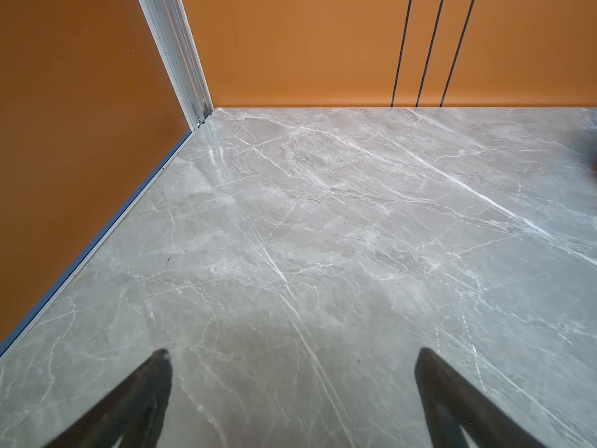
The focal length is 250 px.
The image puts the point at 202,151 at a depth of 34cm.
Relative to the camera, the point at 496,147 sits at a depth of 28cm.
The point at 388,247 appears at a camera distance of 21cm.
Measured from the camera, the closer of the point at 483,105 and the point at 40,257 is the point at 40,257.
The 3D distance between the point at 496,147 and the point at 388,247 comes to 19cm.
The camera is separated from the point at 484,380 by 15cm.
